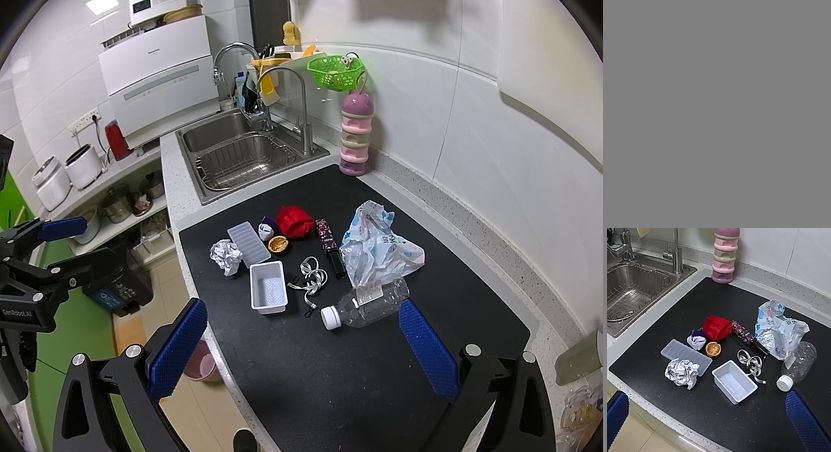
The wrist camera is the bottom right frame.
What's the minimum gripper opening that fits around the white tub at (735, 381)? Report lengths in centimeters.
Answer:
About 5.8 centimeters
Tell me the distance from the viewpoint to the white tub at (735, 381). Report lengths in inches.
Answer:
About 15.3 inches
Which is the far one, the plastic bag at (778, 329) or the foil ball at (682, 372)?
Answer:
The plastic bag
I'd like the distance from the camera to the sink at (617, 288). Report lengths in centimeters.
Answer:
About 75.5 centimeters
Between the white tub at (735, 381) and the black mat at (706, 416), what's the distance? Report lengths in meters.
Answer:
About 0.097 meters
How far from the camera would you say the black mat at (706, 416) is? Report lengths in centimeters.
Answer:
About 33.8 centimeters
